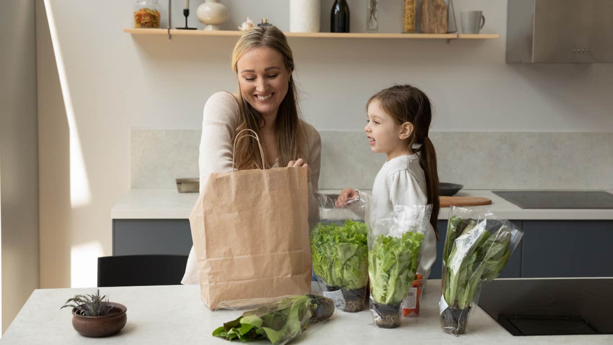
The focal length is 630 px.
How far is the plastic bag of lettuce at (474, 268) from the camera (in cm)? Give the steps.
Edges: (486, 213), (462, 334)
True size ~ 24.1 cm
Size in pixels = sqrt((486 - 462)**2 + (334 - 213)**2) = 123 px
Distance = focal length * true size / size in pixels = 630 * 24.1 / 123 = 123.4 cm
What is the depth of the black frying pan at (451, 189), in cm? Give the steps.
Edges: (438, 186), (463, 186)
True size ~ 11.9 cm
Size in pixels = 463 - 438 = 25 px
Distance = focal length * true size / size in pixels = 630 * 11.9 / 25 = 299.9 cm
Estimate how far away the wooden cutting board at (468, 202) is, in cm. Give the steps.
Edges: (439, 201), (492, 201)
True size ~ 23.7 cm
Size in pixels = 492 - 439 = 53 px
Distance = focal length * true size / size in pixels = 630 * 23.7 / 53 = 281.7 cm
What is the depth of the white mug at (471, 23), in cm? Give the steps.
Edges: (460, 22), (485, 22)
True size ~ 12.1 cm
Size in pixels = 485 - 460 = 25 px
Distance = focal length * true size / size in pixels = 630 * 12.1 / 25 = 304.9 cm
